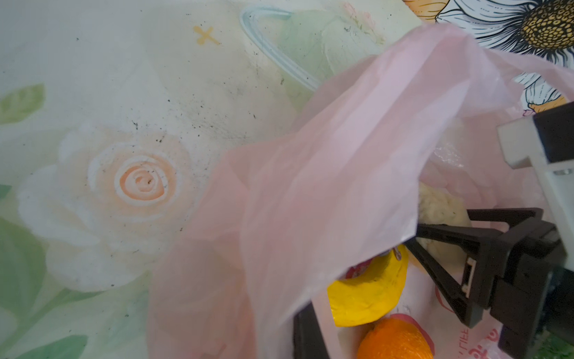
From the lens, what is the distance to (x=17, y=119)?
14.0 cm

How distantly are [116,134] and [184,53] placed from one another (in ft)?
0.274

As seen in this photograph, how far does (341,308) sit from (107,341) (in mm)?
139

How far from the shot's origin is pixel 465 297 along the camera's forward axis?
16.7 cm

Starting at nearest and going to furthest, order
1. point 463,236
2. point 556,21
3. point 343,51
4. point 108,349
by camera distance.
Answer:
point 108,349, point 463,236, point 343,51, point 556,21

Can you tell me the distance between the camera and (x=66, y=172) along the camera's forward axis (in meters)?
0.145

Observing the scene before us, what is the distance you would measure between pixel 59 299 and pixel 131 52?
0.156 metres

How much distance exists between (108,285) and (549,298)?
10.22 inches

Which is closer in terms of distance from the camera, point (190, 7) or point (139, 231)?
point (139, 231)

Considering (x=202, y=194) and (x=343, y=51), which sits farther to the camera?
(x=343, y=51)

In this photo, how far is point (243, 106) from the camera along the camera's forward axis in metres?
0.208

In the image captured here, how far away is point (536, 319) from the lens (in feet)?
0.431

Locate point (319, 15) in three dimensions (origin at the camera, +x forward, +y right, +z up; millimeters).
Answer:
(287, 42, 198)

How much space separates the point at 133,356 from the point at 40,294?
0.057m

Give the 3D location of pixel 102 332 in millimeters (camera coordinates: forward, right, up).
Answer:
(137, -101, -78)

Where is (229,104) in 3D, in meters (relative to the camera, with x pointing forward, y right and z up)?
(0.202, -0.050, 0.062)

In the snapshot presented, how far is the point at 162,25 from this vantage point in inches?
7.55

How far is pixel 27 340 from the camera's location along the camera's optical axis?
12.5 cm

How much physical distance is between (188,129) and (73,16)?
0.351ft

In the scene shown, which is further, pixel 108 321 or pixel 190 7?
pixel 190 7

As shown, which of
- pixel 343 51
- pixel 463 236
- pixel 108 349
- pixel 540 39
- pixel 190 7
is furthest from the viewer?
pixel 540 39

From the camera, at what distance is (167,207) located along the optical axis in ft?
0.537

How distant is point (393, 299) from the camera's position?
0.191 metres
